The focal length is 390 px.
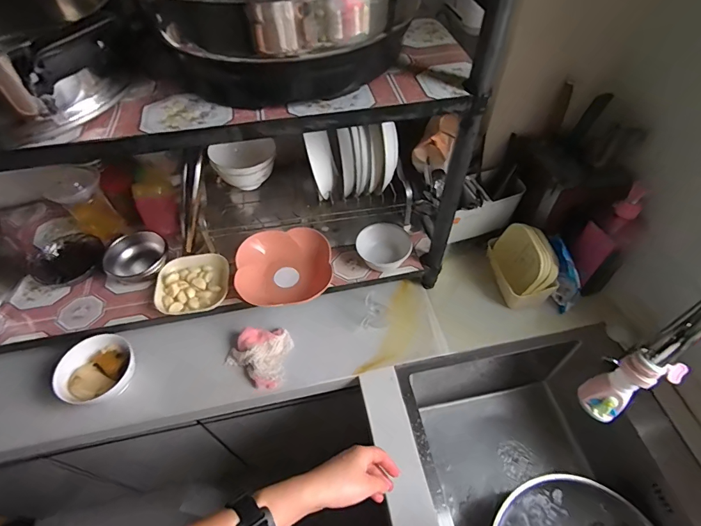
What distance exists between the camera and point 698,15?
645 mm

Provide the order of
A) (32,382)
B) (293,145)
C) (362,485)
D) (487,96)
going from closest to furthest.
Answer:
(362,485)
(487,96)
(32,382)
(293,145)

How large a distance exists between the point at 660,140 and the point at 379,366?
64.6 centimetres

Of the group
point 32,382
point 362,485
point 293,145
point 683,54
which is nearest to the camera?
point 362,485

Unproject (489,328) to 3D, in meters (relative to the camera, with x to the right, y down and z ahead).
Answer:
(0.306, 0.144, 0.868)

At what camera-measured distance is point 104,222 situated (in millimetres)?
906

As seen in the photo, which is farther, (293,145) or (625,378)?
(293,145)

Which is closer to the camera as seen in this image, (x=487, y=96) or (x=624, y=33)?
(x=487, y=96)

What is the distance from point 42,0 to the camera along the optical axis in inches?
22.39

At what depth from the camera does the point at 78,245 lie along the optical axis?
0.841 meters

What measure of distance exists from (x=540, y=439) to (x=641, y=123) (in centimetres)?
67.3

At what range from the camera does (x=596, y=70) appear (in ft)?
2.424

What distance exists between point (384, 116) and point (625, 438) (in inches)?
30.10

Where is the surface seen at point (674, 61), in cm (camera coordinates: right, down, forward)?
(55.2, -34.4, 67.2)

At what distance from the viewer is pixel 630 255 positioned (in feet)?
2.522

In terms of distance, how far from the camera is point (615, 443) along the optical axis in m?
0.780

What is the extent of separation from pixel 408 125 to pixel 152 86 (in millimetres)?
508

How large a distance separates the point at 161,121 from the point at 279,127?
0.144 meters

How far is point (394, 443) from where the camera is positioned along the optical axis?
679 mm

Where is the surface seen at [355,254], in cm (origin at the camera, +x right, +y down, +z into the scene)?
(1.0, -1.8, 82.7)

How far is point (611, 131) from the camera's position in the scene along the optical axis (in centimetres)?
72.4

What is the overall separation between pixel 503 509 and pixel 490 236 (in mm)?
537

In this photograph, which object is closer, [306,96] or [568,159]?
[306,96]
